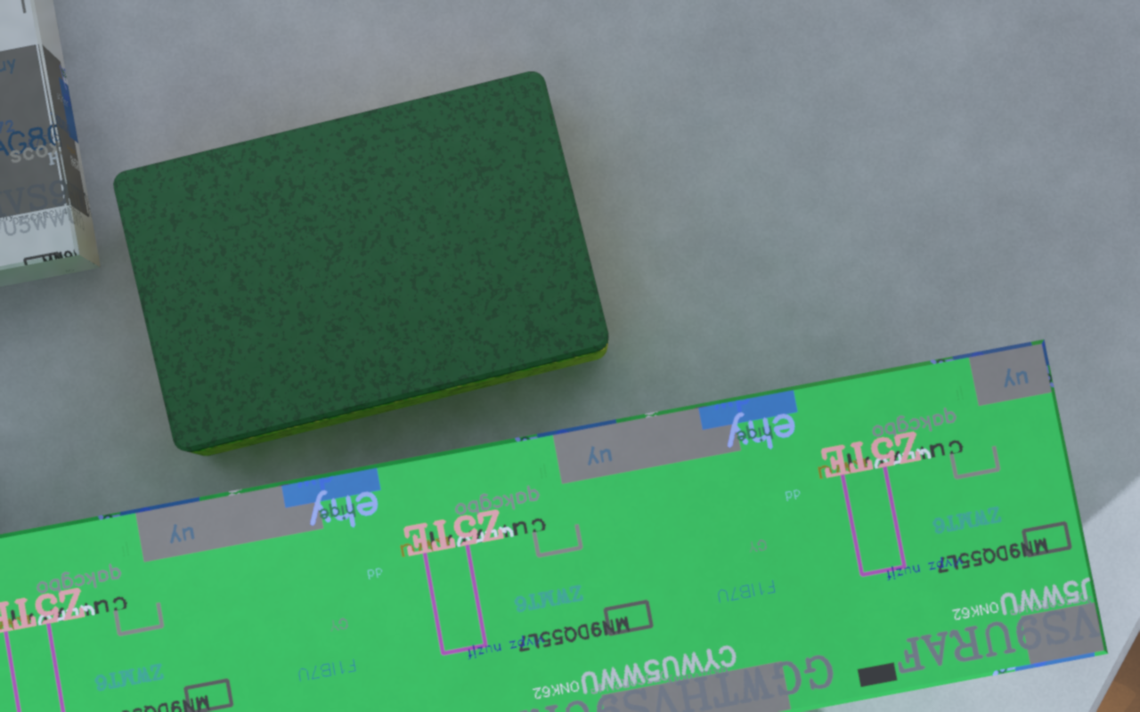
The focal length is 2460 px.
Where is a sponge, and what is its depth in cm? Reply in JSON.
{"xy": [361, 265], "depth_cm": 56.9}
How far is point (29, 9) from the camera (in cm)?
57.9
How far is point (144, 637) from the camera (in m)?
0.43
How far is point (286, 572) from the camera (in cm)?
43.3
